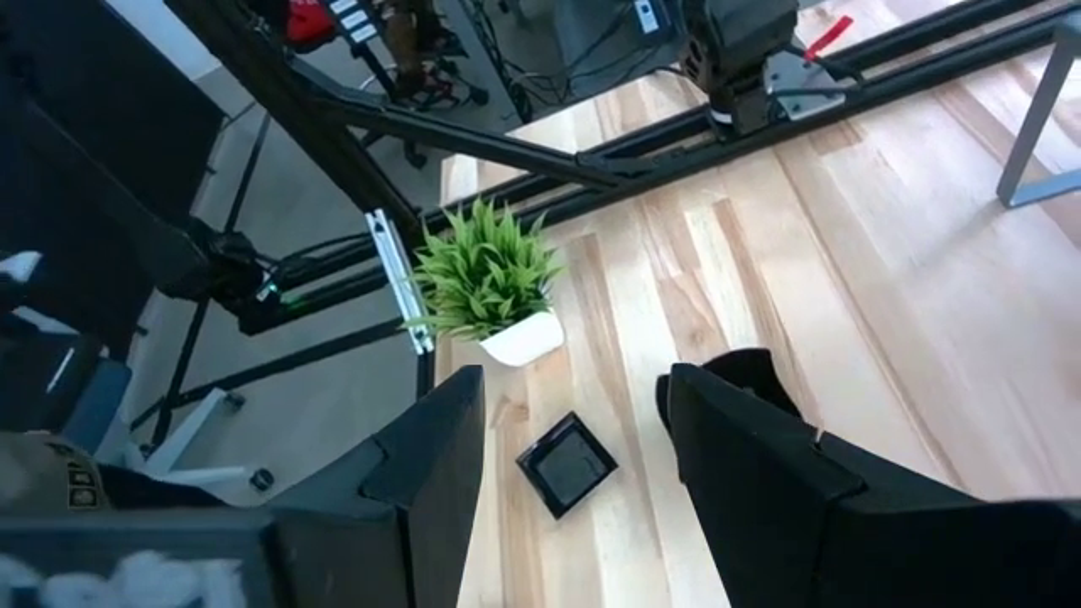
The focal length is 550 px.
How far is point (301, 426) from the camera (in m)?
1.763
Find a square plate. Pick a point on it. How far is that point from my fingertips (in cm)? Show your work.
Where the fingertips would meet: at (590, 394), depth ≈ 10.9 cm
Square plate: at (564, 463), depth ≈ 43.1 cm
Ahead = object depth - fingertip depth = 43.1 - 10.9 = 32.2 cm
Right of the fingertips ≈ 1.1 cm
Down from the fingertips ≈ 11.0 cm
Straight-line distance = √(ahead² + right² + down²) = √(32.2² + 1.1² + 11.0²) = 34.0 cm
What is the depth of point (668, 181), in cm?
55.9
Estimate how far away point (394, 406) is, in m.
1.650
